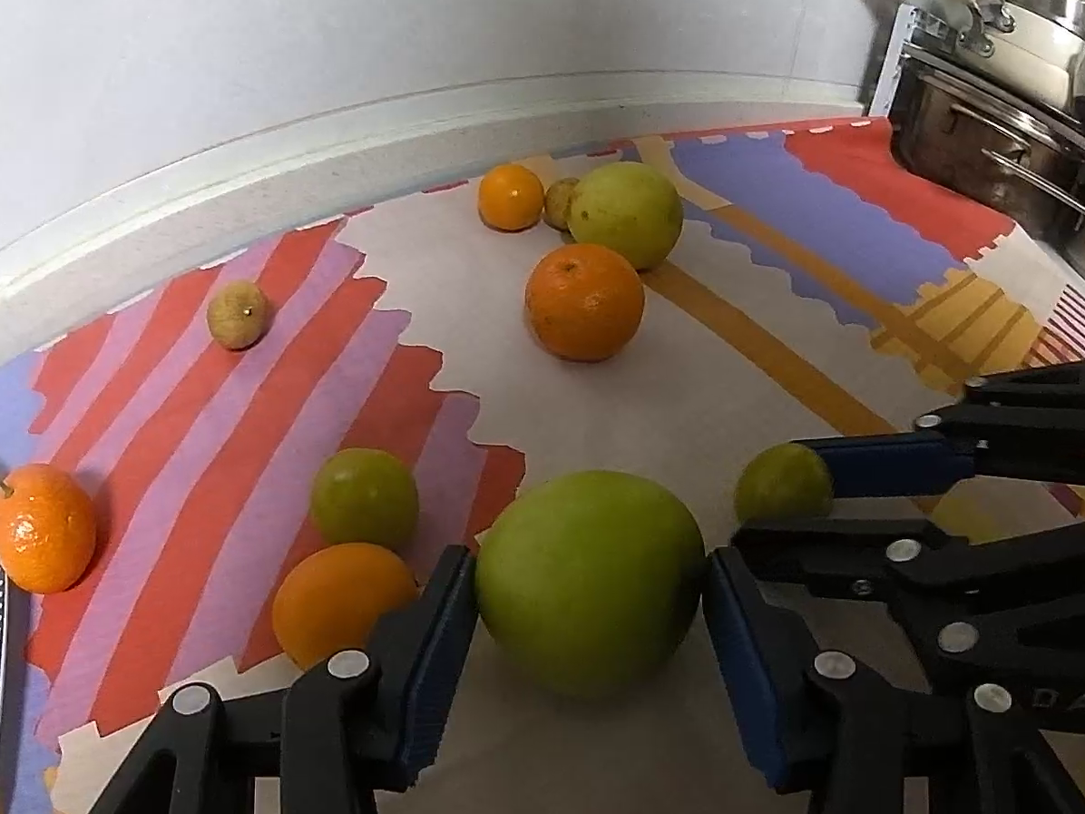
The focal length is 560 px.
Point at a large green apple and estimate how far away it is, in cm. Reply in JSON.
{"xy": [589, 569], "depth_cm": 9.8}
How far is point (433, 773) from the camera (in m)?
0.104
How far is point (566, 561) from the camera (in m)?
0.098
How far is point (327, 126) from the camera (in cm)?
22.5
